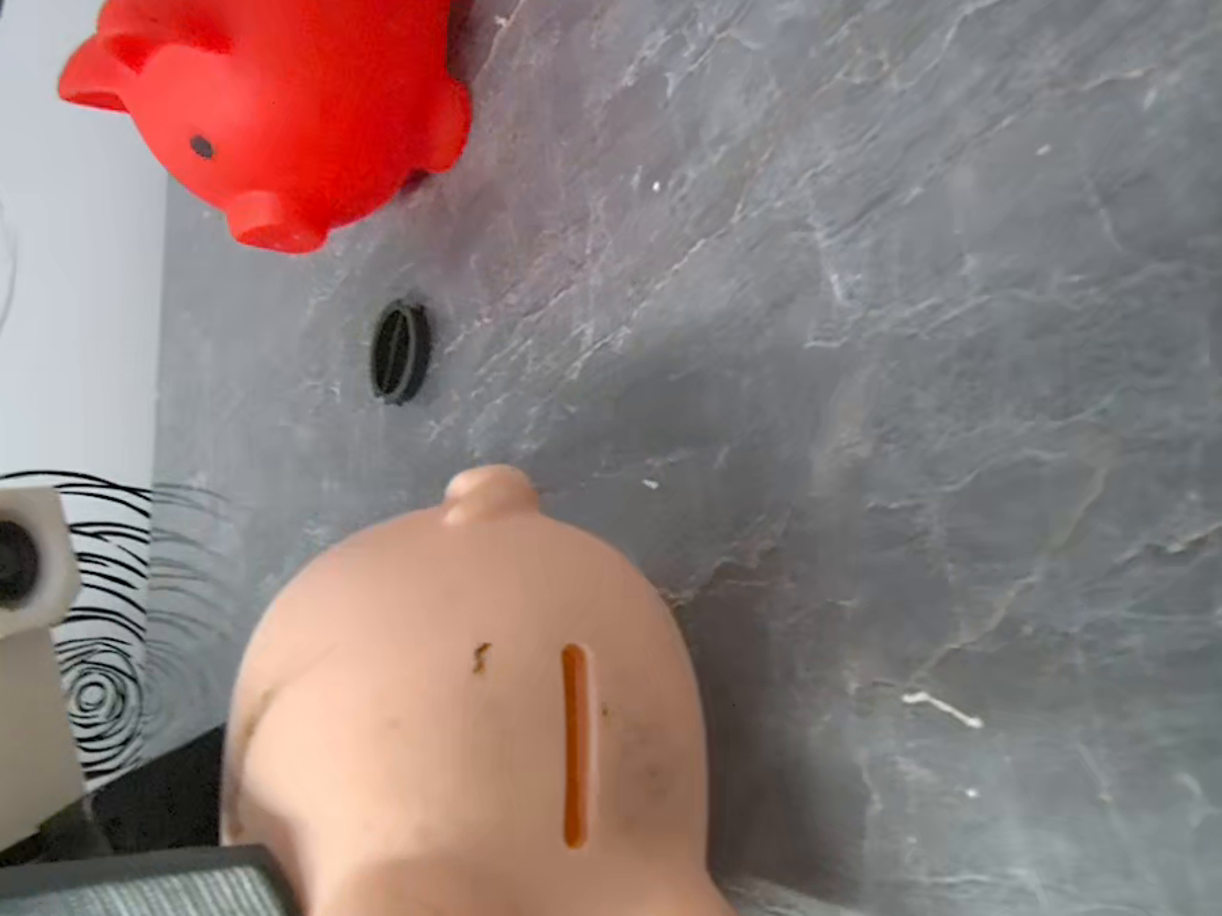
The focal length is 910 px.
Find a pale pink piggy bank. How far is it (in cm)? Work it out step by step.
Pixel: (470, 760)
Opposite edges: (277, 857), (705, 746)
Size in pixels = sqrt((705 - 277)^2 + (857 - 746)^2) = 442 px
Actual size ≈ 7.8 cm
Distance = focal length * actual size / size in pixels = 910 * 7.8 / 442 = 16.1 cm
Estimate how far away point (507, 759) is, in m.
0.148
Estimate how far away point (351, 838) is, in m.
0.147
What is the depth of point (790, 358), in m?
0.199
